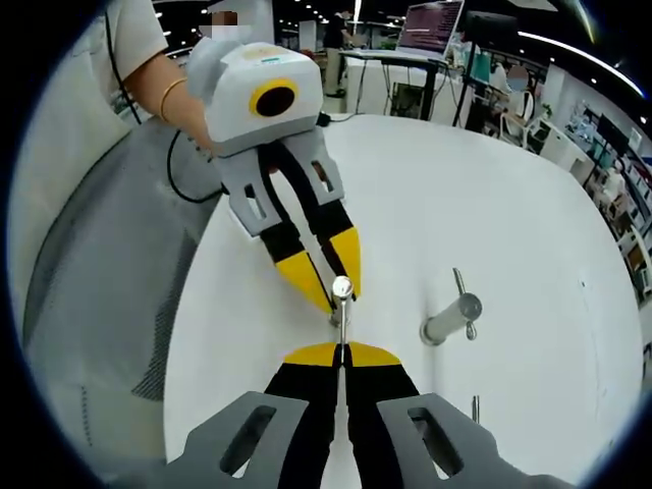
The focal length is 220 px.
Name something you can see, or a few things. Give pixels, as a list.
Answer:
- thin cotter pin [343,324]

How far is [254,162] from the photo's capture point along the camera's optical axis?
129 mm

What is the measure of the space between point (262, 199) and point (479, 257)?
0.760 ft

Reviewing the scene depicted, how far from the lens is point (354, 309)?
18.1 cm

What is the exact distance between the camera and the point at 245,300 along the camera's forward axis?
0.603 feet

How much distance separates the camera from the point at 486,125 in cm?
147.4

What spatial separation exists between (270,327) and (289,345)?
2.3cm

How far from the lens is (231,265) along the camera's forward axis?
20.5cm

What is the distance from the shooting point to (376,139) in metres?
0.369

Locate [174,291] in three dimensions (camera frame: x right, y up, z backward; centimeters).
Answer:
(-21.3, -5.7, -22.2)

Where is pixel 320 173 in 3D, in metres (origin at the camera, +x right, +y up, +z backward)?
(-0.012, 0.054, -0.150)

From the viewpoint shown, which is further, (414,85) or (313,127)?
(414,85)

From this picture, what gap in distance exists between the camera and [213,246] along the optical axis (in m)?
0.219

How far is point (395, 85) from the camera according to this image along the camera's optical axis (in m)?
1.451

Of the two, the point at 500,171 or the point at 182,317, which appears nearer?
the point at 182,317

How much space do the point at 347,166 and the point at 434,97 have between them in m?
1.851

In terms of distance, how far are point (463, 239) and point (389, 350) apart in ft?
0.518

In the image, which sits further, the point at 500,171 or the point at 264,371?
the point at 500,171
